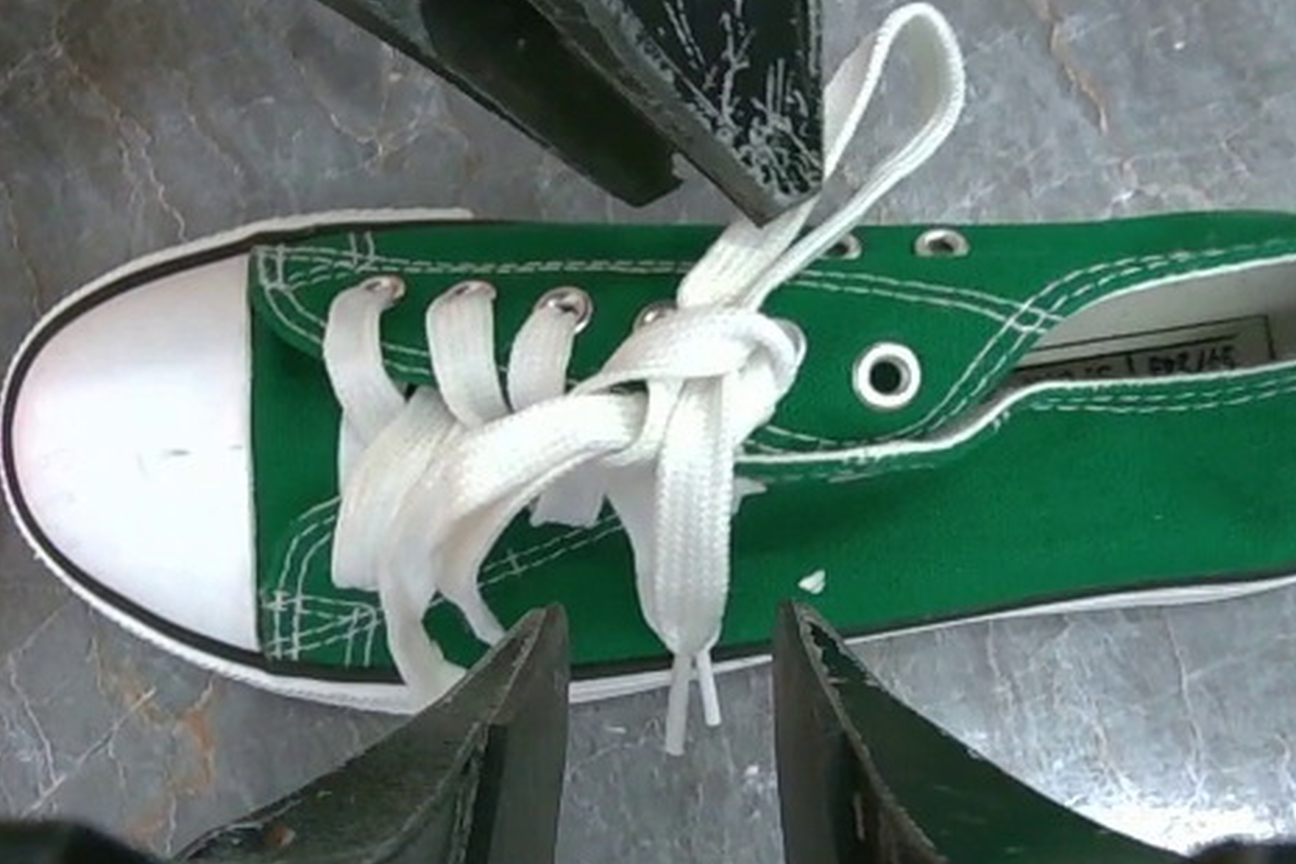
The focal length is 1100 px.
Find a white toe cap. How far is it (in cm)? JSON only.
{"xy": [129, 394], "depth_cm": 18.8}
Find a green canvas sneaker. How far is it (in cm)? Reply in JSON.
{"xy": [285, 436], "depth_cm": 18.3}
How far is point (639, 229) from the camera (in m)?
0.188
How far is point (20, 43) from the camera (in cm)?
24.2
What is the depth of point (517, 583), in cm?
18.9
